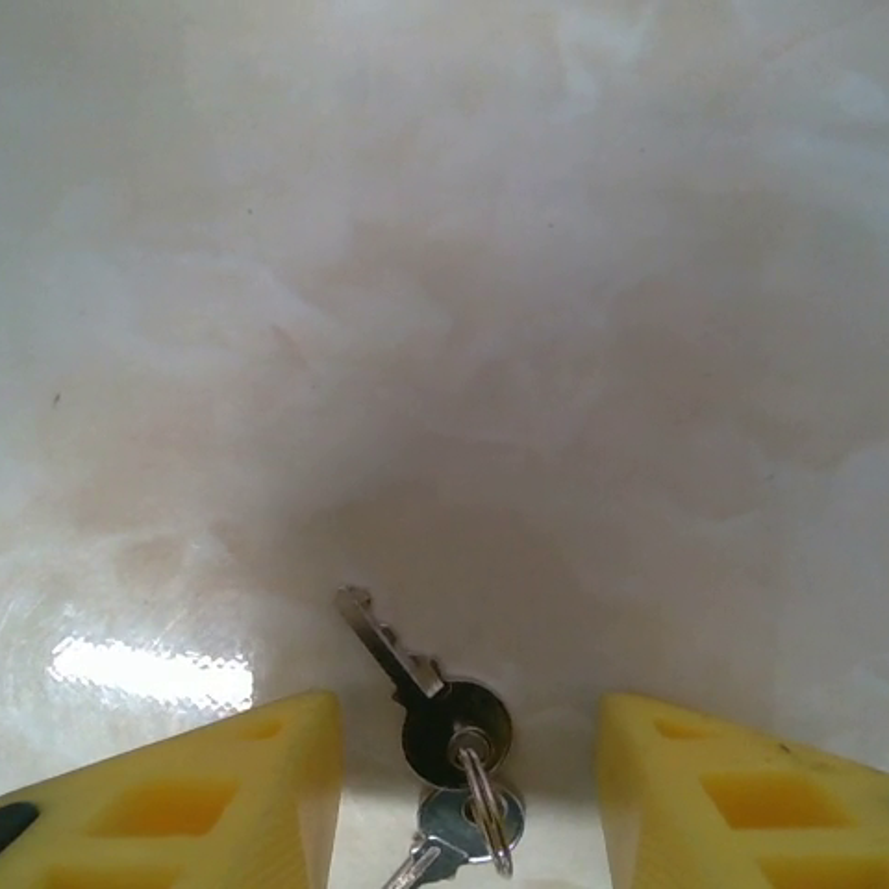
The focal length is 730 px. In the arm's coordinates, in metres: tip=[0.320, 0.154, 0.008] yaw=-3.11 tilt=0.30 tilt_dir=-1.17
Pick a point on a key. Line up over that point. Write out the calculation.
Key: pixel (450, 843)
Spot straight below the gripper: (470, 727)
Error right in the picture ~ -0.003 m
Error up in the picture ~ -0.017 m
Picture right, in the arm's axes = (cos(yaw), sin(yaw)) = (cos(-3.11), sin(-3.11)) = (-1.000, -0.032)
Picture up, in the arm's axes = (-sin(yaw), cos(yaw)) = (0.032, -1.000)
Move = error right * picture right + error up * picture up = -0.003 * (-1.000, -0.032) + (-0.017) * (0.032, -1.000) = (0.002, 0.017) m
Goal = tip + move = (0.320, 0.154) + (0.002, 0.017) = (0.322, 0.171) m
Distance to move = sqrt(0.002**2 + 0.017**2) = 0.017 m
Already lined up (within 0.02 m)? 0.017 < 0.02, so yes
